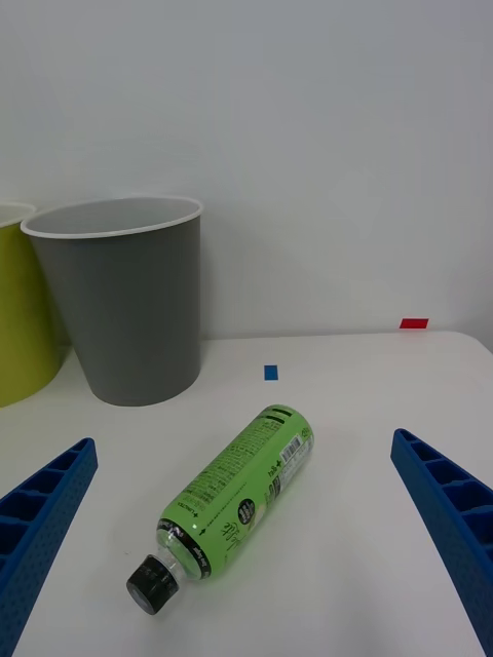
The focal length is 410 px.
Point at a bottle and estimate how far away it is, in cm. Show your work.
Location: (235, 493)
Edge pixels: (134, 599), (308, 425)
Size in the image = √((308 - 134)² + (599 - 425)²) = 246 px
Actual size ≈ 20.5 cm
Depth = focal length · actual size / size in the image = 410 · 20.5 / 246 = 34.2 cm
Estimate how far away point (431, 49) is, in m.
0.476
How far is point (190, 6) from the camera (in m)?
0.454
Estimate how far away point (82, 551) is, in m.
0.343
